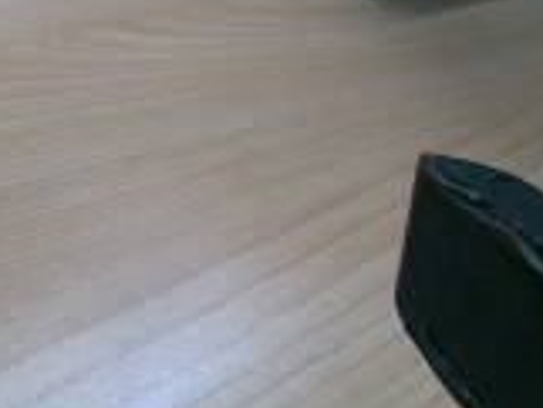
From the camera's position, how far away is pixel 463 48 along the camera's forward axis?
0.361 m

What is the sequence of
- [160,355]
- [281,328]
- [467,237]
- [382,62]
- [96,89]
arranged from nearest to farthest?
1. [467,237]
2. [160,355]
3. [281,328]
4. [96,89]
5. [382,62]

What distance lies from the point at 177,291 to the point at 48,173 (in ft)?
0.170

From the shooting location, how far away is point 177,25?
0.939ft

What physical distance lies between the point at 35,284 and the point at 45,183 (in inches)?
1.44

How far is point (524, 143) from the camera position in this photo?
32.3 centimetres

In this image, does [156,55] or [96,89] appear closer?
[96,89]

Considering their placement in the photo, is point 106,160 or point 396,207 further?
point 396,207

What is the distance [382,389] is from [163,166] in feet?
0.297

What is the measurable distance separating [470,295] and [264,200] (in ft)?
0.473

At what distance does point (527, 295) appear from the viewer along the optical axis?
8.8 centimetres

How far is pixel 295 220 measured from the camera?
0.237 metres

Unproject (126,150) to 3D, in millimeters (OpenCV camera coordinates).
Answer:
(-46, -17, 228)

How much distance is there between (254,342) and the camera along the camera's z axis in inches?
7.82

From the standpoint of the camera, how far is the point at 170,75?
263mm

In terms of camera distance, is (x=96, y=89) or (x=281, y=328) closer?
(x=281, y=328)

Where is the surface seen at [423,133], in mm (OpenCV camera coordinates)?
(55, -27, 300)

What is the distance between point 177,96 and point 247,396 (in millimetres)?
115

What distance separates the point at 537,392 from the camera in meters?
0.086

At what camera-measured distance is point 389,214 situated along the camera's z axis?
259 millimetres

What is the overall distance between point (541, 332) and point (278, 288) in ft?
0.436

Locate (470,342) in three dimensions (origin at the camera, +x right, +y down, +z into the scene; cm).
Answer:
(2.4, 1.7, 9.8)

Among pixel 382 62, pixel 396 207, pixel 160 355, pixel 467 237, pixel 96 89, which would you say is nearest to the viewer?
pixel 467 237
